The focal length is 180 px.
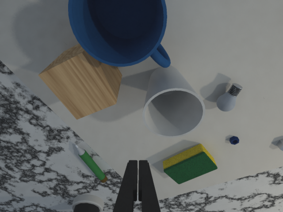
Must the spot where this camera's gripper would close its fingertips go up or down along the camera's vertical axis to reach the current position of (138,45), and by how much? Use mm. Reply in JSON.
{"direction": "up", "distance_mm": 120}

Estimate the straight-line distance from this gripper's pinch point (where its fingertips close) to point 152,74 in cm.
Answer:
17.9

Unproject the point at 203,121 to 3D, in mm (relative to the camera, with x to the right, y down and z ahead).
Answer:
(123, 31, 359)

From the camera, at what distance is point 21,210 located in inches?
22.53

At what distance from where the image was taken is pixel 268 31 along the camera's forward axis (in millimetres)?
262

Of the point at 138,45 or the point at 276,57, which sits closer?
the point at 138,45

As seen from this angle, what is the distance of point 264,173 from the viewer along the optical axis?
0.457m

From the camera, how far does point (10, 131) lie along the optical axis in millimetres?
378

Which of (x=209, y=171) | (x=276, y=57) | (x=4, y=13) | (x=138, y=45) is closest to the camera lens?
(x=138, y=45)

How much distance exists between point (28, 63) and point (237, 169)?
0.501 m

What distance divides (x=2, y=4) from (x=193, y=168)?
1.433ft

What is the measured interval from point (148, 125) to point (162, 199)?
0.385 meters

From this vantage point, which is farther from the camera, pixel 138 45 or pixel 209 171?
pixel 209 171

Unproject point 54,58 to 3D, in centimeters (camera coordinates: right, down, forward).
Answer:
(-13.6, -7.5, 28.6)

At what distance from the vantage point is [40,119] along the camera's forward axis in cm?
35.9

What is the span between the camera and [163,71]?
0.270m

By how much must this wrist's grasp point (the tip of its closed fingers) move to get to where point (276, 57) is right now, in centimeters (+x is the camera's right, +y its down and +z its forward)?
(21.4, -12.2, 14.6)

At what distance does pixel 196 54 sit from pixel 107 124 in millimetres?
210

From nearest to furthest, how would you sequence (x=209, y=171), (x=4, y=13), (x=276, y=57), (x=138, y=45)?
(x=138, y=45) < (x=4, y=13) < (x=276, y=57) < (x=209, y=171)

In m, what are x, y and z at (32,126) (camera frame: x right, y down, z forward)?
(-0.221, 0.041, 0.368)

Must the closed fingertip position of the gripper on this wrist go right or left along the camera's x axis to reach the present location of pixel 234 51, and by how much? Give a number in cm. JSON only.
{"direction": "right", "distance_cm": 14.5}

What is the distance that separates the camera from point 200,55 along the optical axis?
282 millimetres

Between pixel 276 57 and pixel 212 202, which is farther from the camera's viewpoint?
pixel 212 202

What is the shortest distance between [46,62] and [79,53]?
12.8 centimetres

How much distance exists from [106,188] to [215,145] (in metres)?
0.311

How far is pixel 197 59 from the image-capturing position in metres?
0.286

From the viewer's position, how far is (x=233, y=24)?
0.256m
